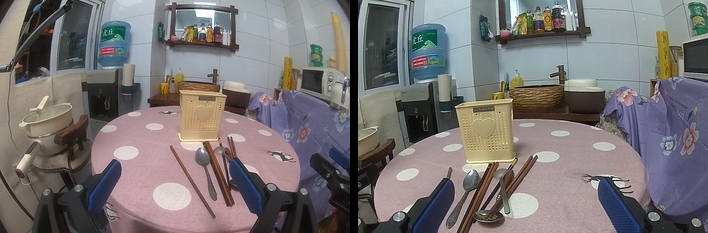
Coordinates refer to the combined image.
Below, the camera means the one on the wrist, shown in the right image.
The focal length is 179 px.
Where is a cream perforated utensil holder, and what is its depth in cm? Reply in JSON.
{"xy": [486, 132], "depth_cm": 43.0}
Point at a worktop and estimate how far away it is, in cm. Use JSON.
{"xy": [554, 230], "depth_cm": 22.3}
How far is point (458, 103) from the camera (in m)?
1.082
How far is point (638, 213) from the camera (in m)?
0.066
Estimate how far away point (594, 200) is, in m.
0.281
